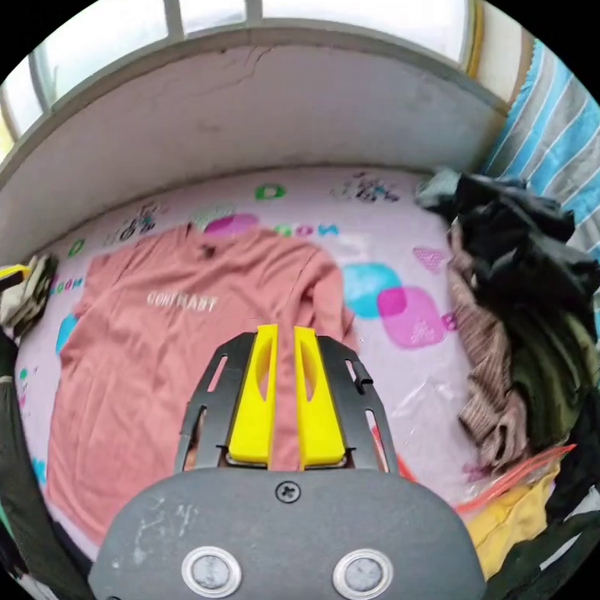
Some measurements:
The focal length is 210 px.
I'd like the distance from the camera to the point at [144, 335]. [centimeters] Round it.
Roughly 33cm from the viewpoint.
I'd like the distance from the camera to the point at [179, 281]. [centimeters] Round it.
Roughly 39cm from the viewpoint.
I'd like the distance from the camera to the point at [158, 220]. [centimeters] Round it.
Roughly 51cm from the viewpoint.
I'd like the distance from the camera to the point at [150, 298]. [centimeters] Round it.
Roughly 37cm from the viewpoint.
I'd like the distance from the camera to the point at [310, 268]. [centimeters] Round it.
Roughly 40cm from the viewpoint.
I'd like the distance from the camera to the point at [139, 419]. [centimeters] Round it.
Roughly 25cm from the viewpoint.
